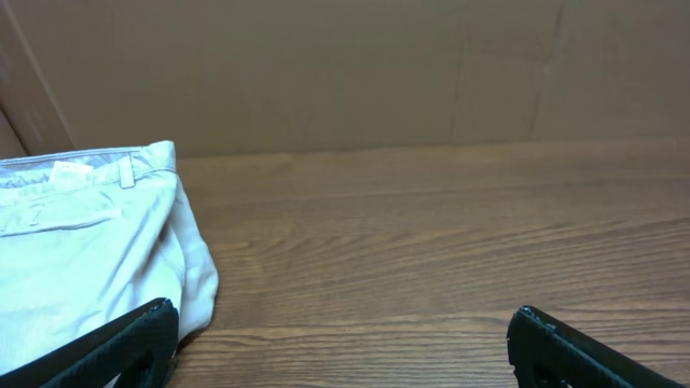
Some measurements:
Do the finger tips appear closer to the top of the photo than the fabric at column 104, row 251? No.
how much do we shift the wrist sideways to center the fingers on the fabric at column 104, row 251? Something like 18.7 centimeters to the left.
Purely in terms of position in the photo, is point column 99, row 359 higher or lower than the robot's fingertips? In the photo, point column 99, row 359 appears lower than the robot's fingertips.
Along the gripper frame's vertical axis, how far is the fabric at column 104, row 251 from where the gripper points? It's 8.5 centimeters down in the gripper's frame.
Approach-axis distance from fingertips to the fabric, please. Approx. 15.0 centimeters.
